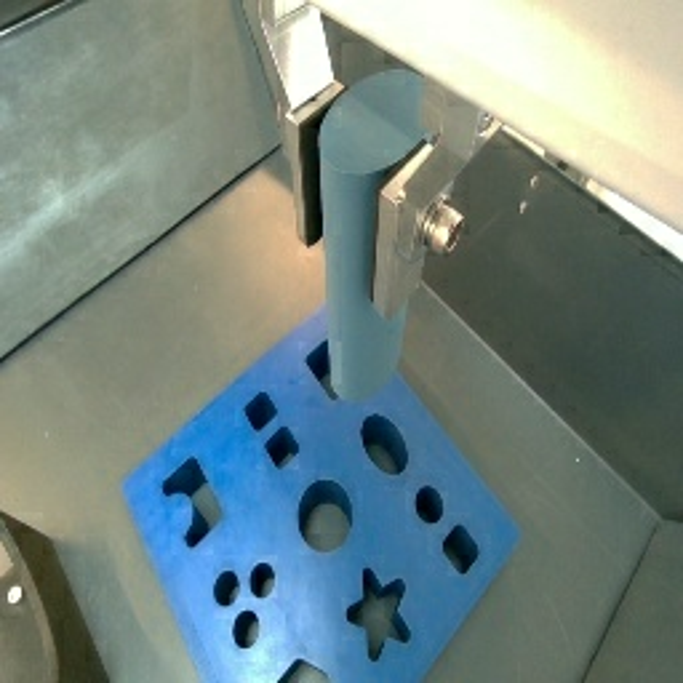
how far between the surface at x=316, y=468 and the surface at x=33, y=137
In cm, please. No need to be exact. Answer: 34 cm.
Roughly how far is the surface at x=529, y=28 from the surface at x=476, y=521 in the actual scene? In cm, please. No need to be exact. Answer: 31 cm.
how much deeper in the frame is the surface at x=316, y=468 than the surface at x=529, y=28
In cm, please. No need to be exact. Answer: 28 cm.
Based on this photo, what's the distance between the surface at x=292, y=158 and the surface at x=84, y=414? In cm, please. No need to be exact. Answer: 38 cm.
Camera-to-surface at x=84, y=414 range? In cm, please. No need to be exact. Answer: 42 cm.
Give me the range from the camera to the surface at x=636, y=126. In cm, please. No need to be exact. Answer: 6 cm.
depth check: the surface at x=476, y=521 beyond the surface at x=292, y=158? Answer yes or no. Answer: Yes.
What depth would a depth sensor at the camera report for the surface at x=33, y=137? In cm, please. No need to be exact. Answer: 38 cm.
